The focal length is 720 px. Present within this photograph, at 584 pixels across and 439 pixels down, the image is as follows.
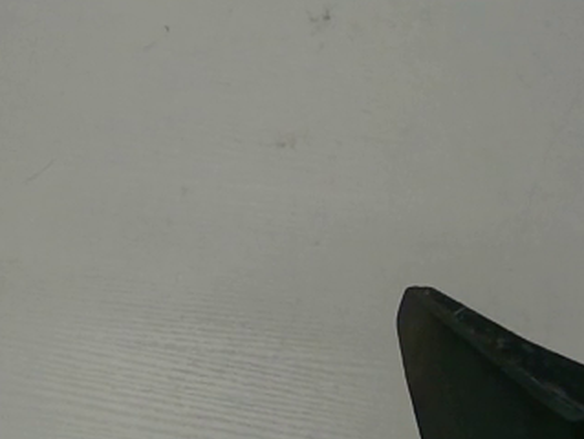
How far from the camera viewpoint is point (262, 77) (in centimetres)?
40.8

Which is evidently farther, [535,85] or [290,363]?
[535,85]

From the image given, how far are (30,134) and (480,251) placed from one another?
0.817 feet

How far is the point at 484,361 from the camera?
107mm

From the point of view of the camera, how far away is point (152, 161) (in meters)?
0.38

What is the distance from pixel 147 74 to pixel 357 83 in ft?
0.39

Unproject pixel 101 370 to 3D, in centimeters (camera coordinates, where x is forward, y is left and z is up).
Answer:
(34.1, 9.3, -7.4)

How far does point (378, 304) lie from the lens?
0.37 meters

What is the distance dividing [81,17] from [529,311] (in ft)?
0.97

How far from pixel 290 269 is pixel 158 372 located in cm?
8.4

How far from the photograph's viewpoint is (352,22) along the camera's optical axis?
1.402 feet

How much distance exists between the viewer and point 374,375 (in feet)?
1.16

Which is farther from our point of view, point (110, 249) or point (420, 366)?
point (110, 249)

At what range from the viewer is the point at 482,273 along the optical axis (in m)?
0.38

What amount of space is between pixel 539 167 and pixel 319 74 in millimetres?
130

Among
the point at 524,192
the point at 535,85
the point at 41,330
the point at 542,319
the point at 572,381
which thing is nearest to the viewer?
the point at 572,381

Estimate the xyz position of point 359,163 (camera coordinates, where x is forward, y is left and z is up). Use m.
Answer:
(0.394, -0.036, 0.030)

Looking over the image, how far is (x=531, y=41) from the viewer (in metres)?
0.43

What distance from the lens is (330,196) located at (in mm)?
385

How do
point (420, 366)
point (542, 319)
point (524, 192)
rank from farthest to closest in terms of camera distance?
point (524, 192), point (542, 319), point (420, 366)

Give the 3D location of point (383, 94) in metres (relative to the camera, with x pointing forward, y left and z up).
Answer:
(0.411, -0.051, 0.071)

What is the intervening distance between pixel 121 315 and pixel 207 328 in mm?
44

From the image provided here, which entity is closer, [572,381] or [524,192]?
[572,381]
